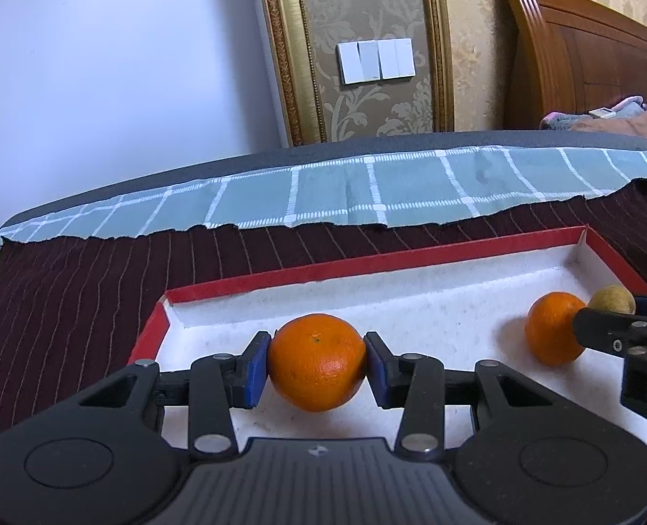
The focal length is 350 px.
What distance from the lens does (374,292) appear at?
22.9 centimetres

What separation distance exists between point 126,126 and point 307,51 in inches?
17.07

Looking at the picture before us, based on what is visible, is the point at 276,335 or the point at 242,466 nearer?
the point at 242,466

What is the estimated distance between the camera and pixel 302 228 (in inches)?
12.37

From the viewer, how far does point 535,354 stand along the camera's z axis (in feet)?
0.560

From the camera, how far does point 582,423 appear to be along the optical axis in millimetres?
56

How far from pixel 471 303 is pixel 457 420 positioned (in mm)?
87

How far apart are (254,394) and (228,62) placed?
751mm

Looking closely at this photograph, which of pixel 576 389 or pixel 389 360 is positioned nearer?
pixel 389 360

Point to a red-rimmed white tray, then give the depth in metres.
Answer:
(414, 263), 0.223 metres

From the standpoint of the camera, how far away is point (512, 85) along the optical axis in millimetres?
795

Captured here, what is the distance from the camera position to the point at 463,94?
0.813 metres

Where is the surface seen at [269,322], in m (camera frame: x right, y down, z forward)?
(-0.035, 0.040, 0.230)

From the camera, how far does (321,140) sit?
0.718 meters

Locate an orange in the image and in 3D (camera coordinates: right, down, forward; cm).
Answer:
(316, 361), at (-0.3, 3.6, 12.6)

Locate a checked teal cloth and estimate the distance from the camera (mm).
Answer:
(368, 196), 362 mm

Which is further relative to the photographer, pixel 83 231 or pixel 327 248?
pixel 83 231

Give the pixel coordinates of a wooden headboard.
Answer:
[594, 64]

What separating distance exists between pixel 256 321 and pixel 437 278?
0.407ft

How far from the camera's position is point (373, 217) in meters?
0.329

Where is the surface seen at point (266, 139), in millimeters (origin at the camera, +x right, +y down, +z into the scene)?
(-132, -286, 784)
